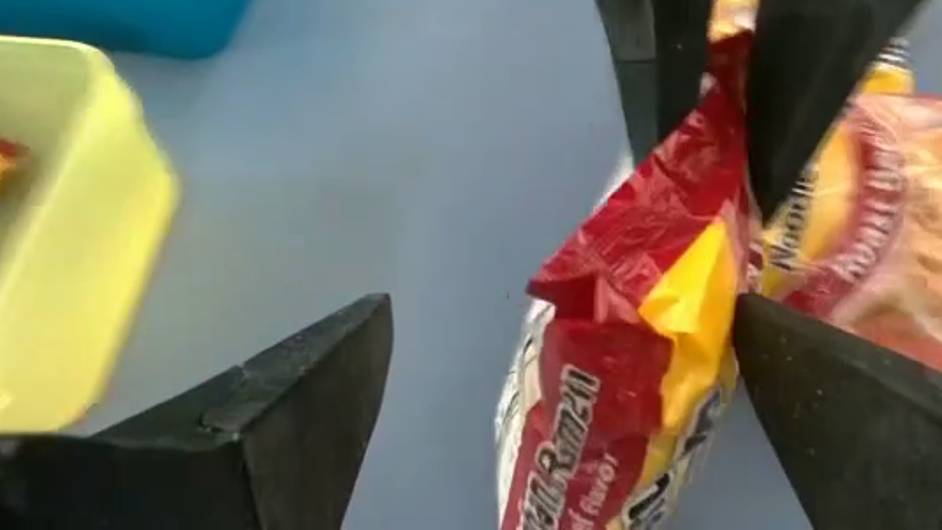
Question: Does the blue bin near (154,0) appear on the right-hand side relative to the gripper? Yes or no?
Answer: No

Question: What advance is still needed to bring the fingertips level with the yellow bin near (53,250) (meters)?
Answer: Around 0.058 m

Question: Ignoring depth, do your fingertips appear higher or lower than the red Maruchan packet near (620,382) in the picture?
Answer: Higher

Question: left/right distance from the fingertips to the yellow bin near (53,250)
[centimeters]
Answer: Left 14.8 cm

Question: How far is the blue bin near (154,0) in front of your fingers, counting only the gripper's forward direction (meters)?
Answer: Around 0.156 m

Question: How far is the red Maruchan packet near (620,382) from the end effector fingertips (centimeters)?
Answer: Around 2.5 cm

